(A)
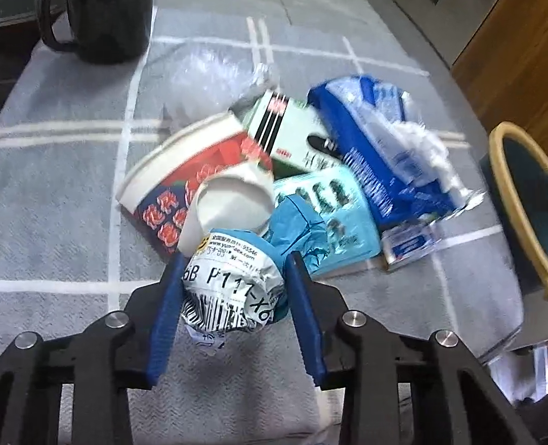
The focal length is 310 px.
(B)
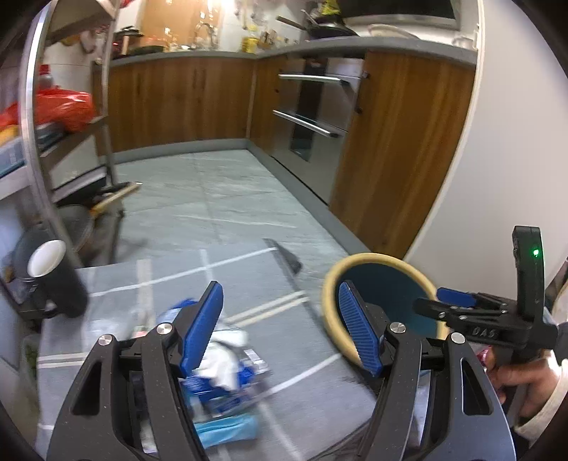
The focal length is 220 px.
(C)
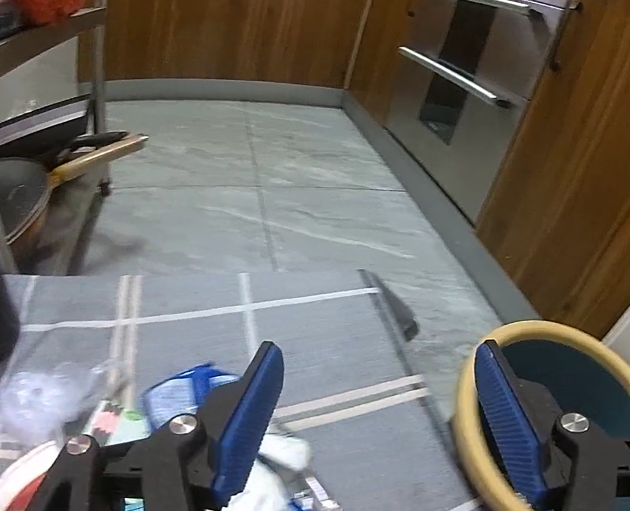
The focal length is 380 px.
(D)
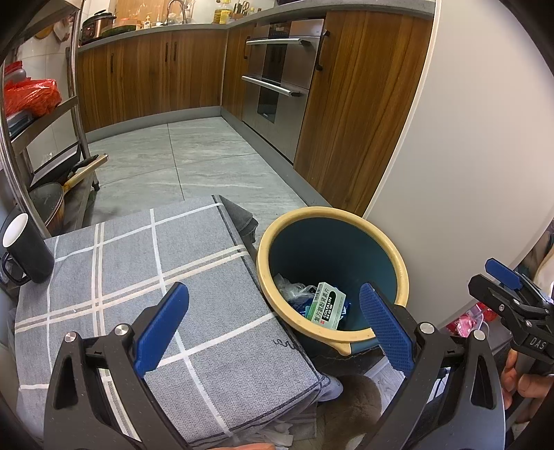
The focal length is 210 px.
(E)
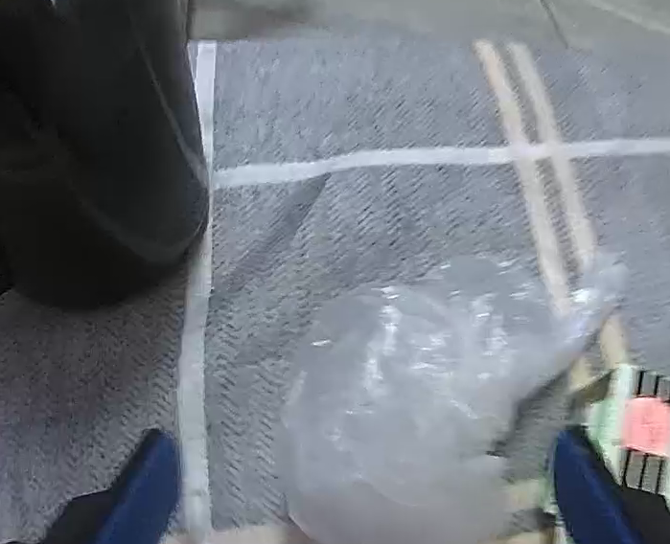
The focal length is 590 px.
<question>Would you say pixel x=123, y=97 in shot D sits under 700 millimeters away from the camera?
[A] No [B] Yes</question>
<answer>[A] No</answer>
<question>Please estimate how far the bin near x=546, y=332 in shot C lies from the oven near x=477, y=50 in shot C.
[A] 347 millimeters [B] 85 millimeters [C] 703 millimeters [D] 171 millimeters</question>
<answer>[C] 703 millimeters</answer>
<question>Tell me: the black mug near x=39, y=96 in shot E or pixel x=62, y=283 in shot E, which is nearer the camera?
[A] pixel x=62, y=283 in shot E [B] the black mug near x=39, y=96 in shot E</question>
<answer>[B] the black mug near x=39, y=96 in shot E</answer>
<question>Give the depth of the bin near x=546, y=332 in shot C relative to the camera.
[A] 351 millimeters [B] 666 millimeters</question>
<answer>[A] 351 millimeters</answer>
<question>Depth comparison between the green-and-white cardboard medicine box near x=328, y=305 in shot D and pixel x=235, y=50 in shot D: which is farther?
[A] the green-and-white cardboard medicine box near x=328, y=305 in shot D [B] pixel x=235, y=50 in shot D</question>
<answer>[B] pixel x=235, y=50 in shot D</answer>
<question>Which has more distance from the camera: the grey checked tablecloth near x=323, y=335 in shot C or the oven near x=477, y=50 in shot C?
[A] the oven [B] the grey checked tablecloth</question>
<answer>[A] the oven</answer>
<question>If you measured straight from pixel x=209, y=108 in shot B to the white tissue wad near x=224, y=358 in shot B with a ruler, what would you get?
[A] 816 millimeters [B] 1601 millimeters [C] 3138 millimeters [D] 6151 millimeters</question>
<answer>[B] 1601 millimeters</answer>
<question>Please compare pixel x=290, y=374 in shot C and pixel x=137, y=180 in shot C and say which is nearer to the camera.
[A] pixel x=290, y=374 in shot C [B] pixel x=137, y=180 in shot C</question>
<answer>[A] pixel x=290, y=374 in shot C</answer>
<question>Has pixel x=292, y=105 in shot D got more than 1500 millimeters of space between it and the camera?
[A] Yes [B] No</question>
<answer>[B] No</answer>
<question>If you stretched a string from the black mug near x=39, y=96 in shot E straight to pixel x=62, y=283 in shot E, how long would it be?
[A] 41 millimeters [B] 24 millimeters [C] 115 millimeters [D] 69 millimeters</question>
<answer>[D] 69 millimeters</answer>
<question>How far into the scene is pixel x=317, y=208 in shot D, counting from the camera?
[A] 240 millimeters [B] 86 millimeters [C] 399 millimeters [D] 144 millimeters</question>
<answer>[C] 399 millimeters</answer>
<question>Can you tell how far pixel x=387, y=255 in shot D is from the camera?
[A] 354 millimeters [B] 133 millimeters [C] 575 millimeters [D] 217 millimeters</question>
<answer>[A] 354 millimeters</answer>
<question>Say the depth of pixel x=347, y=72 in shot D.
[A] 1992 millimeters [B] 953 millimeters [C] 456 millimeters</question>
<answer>[C] 456 millimeters</answer>
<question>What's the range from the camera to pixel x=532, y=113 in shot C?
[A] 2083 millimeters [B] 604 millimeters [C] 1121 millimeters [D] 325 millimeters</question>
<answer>[B] 604 millimeters</answer>
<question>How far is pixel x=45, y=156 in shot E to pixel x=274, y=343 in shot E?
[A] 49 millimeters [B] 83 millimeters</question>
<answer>[B] 83 millimeters</answer>
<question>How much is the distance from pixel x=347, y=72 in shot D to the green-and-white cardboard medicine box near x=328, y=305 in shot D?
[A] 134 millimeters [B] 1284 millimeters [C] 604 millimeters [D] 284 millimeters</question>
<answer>[C] 604 millimeters</answer>
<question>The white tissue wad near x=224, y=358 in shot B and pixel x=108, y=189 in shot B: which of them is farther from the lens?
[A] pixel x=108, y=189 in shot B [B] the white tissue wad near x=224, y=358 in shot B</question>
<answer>[A] pixel x=108, y=189 in shot B</answer>
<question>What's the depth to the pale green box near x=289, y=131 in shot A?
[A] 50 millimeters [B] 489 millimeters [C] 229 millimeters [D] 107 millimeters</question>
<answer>[C] 229 millimeters</answer>
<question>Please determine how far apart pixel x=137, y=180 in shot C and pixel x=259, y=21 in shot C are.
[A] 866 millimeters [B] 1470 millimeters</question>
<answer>[A] 866 millimeters</answer>
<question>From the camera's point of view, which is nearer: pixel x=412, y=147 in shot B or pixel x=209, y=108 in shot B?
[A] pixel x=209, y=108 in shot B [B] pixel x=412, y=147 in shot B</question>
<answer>[B] pixel x=412, y=147 in shot B</answer>
